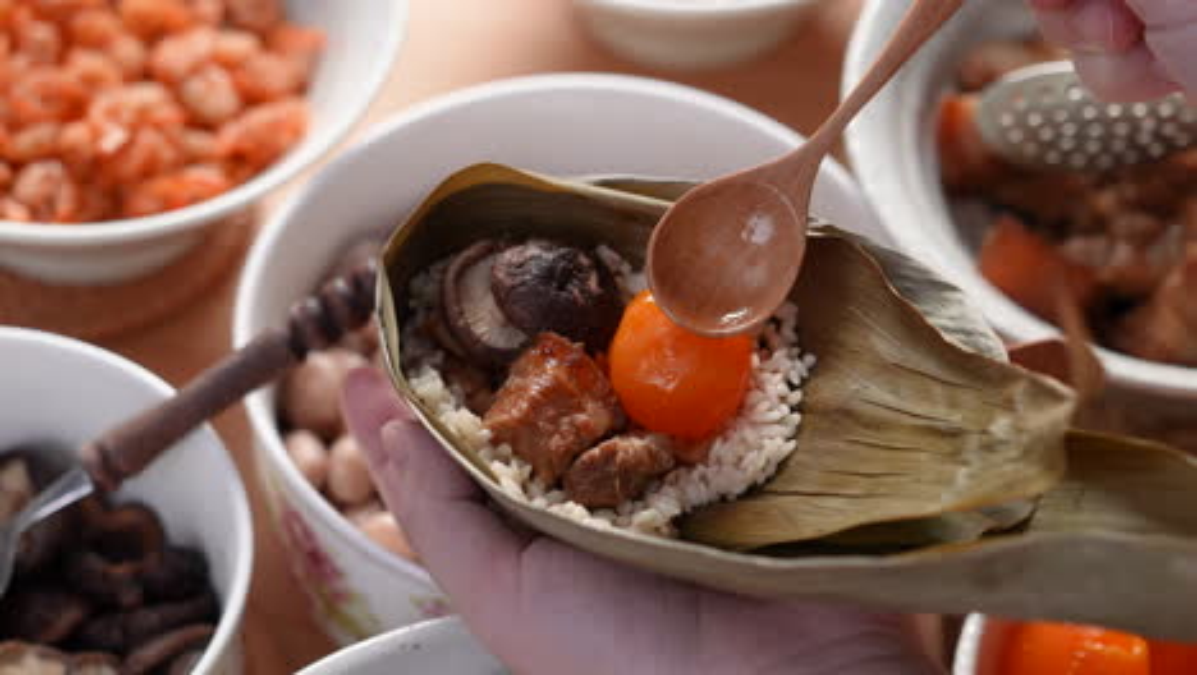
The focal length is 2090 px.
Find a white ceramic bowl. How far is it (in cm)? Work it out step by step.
Position in the image: (397, 187)
Edge pixels: (264, 484), (638, 80)
Span in pixels = √((638 − 264)² + (484 − 80)²) = 551 px
Physical span ≈ 16.2 cm
Depth = focal length × physical span / span in pixels = 2090 × 16.2 / 551 = 61.4 cm
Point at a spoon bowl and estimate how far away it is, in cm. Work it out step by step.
Position in the image: (727, 246)
Edge pixels: (668, 315), (789, 195)
Span in pixels = √((789 − 668)² + (315 − 195)²) = 170 px
Physical span ≈ 3.8 cm
Depth = focal length × physical span / span in pixels = 2090 × 3.8 / 170 = 46.7 cm
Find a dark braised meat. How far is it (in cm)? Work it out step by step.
Position in the image: (553, 405)
Edge pixels: (533, 469), (576, 346)
Span in pixels = √((576 − 533)² + (469 − 346)²) = 130 px
Physical span ≈ 2.9 cm
Depth = focal length × physical span / span in pixels = 2090 × 2.9 / 130 = 46.6 cm
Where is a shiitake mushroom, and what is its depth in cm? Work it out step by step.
Position in the image: (525, 300)
Edge pixels: (441, 305), (617, 292)
Span in pixels = √((617 − 441)² + (305 − 292)²) = 176 px
Physical span ≈ 4.0 cm
Depth = focal length × physical span / span in pixels = 2090 × 4.0 / 176 = 47.5 cm
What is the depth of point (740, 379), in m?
0.463
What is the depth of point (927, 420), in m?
0.451
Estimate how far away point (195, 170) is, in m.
0.624
